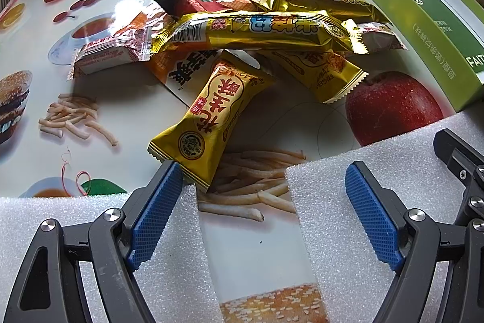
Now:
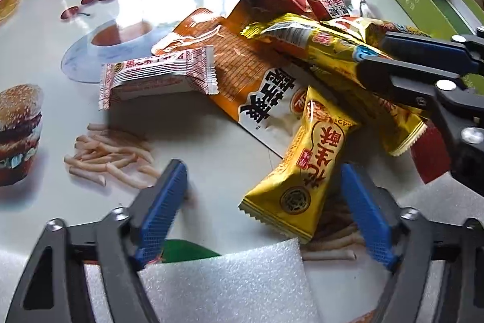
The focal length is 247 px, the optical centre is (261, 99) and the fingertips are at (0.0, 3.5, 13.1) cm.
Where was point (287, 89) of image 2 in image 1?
[210, 56]
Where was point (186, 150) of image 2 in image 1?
[122, 108]
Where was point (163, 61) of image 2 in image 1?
[111, 39]
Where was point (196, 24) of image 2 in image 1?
[148, 14]
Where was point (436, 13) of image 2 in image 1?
out of view
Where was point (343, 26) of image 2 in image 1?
out of view
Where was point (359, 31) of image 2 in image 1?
out of view
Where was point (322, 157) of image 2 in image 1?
[216, 105]
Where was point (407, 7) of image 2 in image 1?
out of view
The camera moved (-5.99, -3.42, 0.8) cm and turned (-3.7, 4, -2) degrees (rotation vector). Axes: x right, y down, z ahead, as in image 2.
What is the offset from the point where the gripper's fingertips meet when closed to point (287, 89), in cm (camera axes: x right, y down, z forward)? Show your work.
Same point in image 1: (210, 56)
Lens distortion: small
With the camera's turn undone = (210, 56) rotated by (3.7, -4, 2) degrees = (193, 36)
Disparity in x = 193 - 287 = -94 px
Pixels from centre = 193 - 261 = -68 px
Depth = (focal length * move right - pixels from centre * move ahead) / disparity = (247 * (-5.99) - (-68) * 0.8) / (-94) = (-1479.53 - (-54.4)) / (-94) = -1425.13 / (-94) = 15.2 cm
Right of the camera = (x - centre x) * depth / focal length = (287 - 261) * 15.2 / 247 = 1.6 cm
Down from the camera = (y - centre y) * depth / focal length = (89 - 99) * 15.2 / 247 = -0.6 cm
From the fingertips = (right, down, depth) - fingertips = (1.6, -0.6, 15.2) - (0.0, 3.5, 13.1) = (1.6, -4.1, 2.1) cm
Between the fingers? no
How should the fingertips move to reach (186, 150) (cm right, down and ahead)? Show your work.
Same point in image 1: (122, 108)
Lens distortion: too large to triangulate
Depth ≈ 12.7 cm
Right of the camera ≈ -4.1 cm
Down from the camera ≈ 2.8 cm
From the fingertips = (right, down, depth) - fingertips = (-4.1, 2.8, 12.7) - (0.0, 3.5, 13.1) = (-4.1, -0.7, -0.4) cm
Between the fingers? maybe
